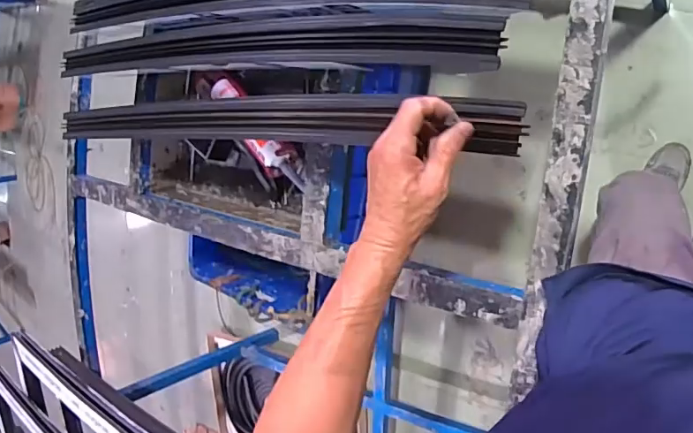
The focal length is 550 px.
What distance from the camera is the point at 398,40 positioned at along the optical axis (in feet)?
1.870

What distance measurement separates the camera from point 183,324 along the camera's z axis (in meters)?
2.339

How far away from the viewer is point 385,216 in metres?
0.456

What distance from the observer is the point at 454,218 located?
155.0 cm

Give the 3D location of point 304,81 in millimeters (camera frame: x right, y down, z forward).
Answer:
(-73, -209, 840)

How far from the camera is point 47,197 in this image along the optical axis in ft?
10.374

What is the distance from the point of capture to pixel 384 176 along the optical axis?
454 mm

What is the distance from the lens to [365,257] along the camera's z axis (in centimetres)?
46.7

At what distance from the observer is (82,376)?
49.90 inches

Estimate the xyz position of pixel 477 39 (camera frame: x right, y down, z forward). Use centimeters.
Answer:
(12.0, -17.7, 50.8)

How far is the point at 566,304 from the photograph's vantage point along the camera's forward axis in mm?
512

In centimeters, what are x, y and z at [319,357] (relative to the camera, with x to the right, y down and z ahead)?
(-2.5, 11.2, 43.5)
